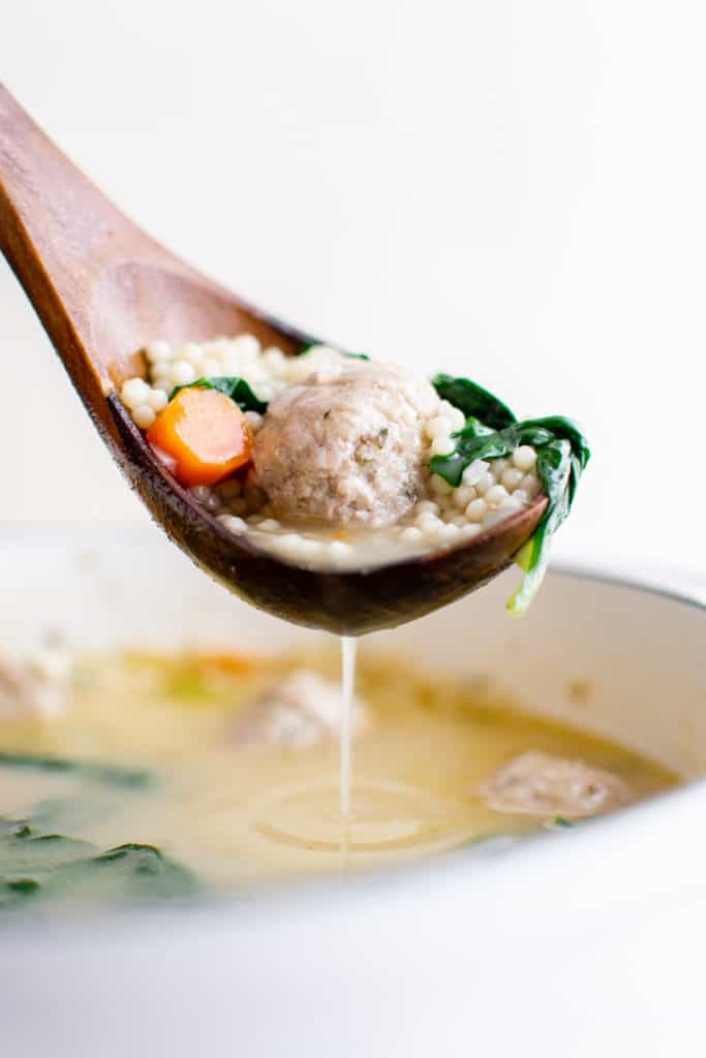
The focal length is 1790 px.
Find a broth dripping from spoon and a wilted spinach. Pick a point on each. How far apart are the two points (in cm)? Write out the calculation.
Broth dripping from spoon: at (345, 742), depth ~ 37.0 cm
Wilted spinach: at (498, 444), depth ~ 32.9 cm
Gap across the image ~ 6.6 cm
Depth gap = 37.0 - 32.9 = 4.1 cm
Straight-line distance = sqrt(gap across the image**2 + depth gap**2) = sqrt(6.6**2 + 4.1**2) = 7.8 cm
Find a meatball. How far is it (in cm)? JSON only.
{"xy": [346, 444], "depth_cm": 32.0}
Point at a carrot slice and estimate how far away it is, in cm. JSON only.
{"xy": [203, 436], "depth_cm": 32.8}
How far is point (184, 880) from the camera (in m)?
0.344
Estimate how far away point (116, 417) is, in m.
0.336
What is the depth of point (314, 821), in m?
0.379
